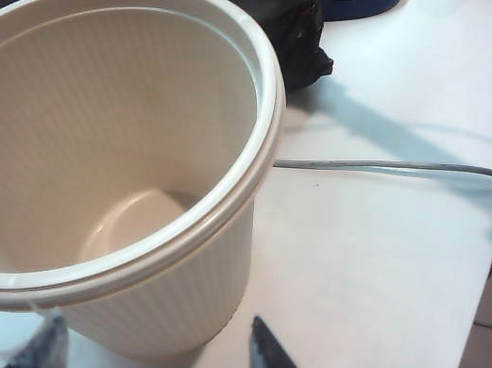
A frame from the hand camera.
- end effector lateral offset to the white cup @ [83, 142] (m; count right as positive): -0.104
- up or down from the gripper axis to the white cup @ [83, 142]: down
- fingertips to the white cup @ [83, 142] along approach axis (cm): 30.3
